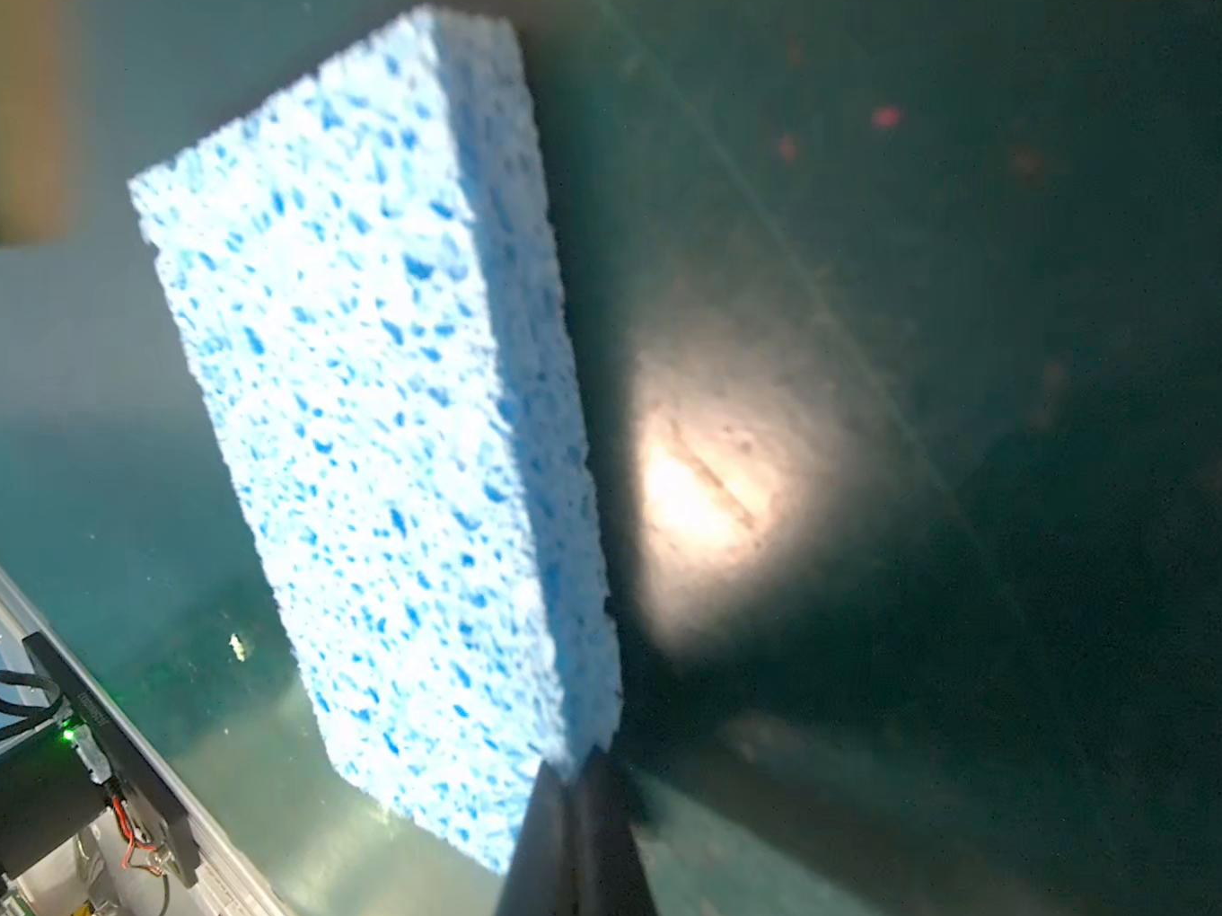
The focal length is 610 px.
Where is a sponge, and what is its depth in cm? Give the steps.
Location: (349, 226)
Edges: (309, 78), (546, 760)
Size in the image = √((546 - 309)² + (760 - 78)²) = 722 px
Actual size ≈ 8.8 cm
Depth = focal length · actual size / size in the image = 610 · 8.8 / 722 = 7.4 cm
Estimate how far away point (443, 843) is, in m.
0.152
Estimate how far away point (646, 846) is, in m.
0.105
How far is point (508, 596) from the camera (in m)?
0.080
